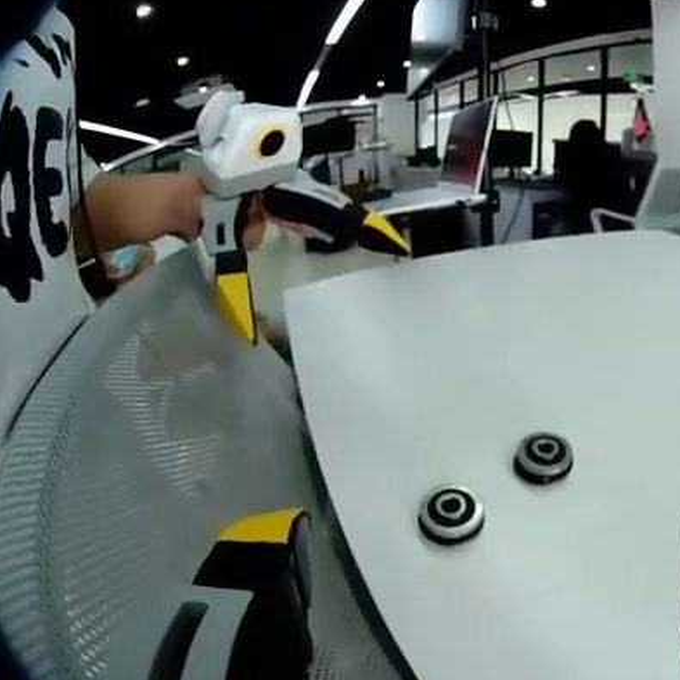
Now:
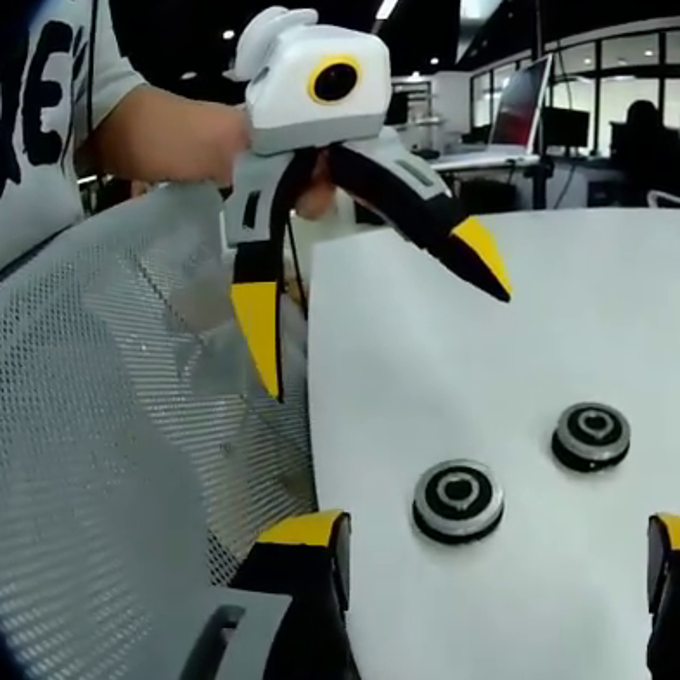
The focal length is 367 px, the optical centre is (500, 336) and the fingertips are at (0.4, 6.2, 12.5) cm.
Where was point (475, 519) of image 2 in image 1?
[465, 525]
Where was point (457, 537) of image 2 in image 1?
[453, 539]
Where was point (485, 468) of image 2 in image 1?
[467, 488]
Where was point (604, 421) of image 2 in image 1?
[552, 446]
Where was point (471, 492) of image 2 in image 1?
[460, 506]
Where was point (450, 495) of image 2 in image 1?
[445, 510]
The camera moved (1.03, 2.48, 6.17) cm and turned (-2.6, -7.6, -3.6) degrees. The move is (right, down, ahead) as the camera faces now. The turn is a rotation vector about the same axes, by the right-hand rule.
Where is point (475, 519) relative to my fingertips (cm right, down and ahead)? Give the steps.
In image 1: (465, 525)
Lens distortion: too large to triangulate
Depth ~ 14.7 cm
Right of the camera ~ -1.1 cm
Down from the camera ~ 8.0 cm
Offset = (right, down, depth) - fingertips = (-1.1, 8.0, 14.7) - (0.4, 6.2, 12.5) = (-1.5, 1.8, 2.2) cm
Is that point where the fingertips would close? no
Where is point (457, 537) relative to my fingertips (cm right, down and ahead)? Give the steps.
In image 1: (453, 539)
Lens distortion: too large to triangulate
Depth ~ 14.5 cm
Right of the camera ~ -1.9 cm
Down from the camera ~ 8.9 cm
Offset = (right, down, depth) - fingertips = (-1.9, 8.9, 14.5) - (0.4, 6.2, 12.5) = (-2.3, 2.7, 2.0) cm
Is that point where the fingertips would close? no
